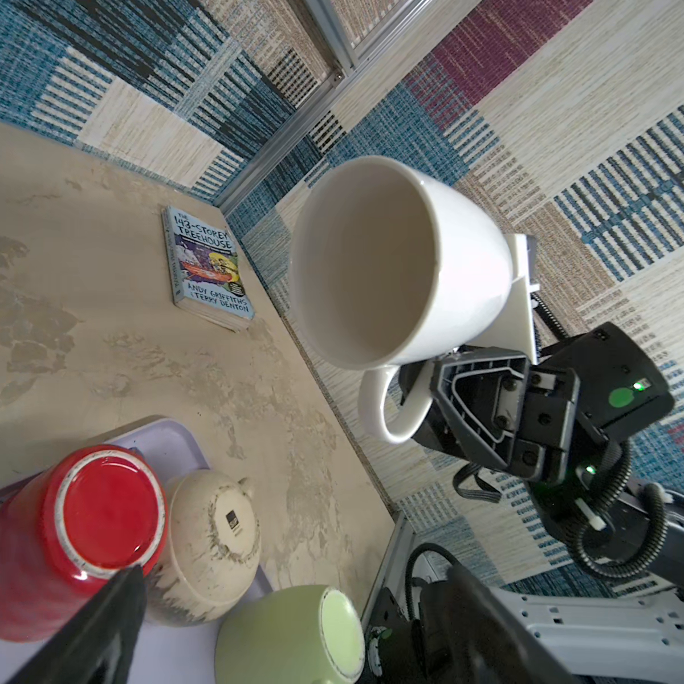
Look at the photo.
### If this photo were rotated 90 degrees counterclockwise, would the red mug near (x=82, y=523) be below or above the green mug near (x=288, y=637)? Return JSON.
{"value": "below"}

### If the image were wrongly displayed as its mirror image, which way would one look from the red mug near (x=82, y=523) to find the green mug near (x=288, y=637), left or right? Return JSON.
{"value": "left"}

